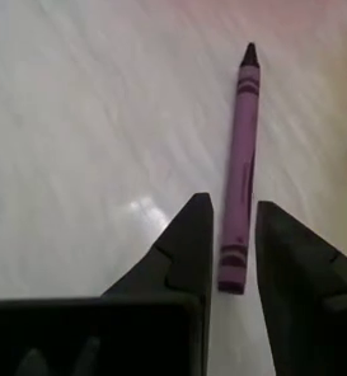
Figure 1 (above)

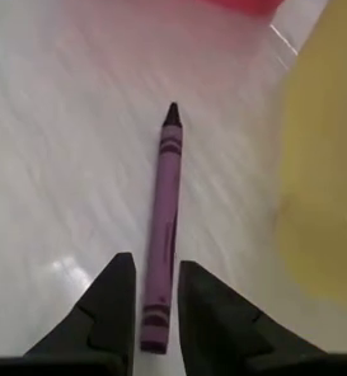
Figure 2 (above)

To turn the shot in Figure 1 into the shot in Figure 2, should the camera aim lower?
no
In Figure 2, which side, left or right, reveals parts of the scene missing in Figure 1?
right
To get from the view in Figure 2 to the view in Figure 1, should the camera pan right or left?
left
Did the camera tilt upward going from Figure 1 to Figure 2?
yes
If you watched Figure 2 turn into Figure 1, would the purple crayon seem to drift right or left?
right
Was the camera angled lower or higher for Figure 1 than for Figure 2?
lower
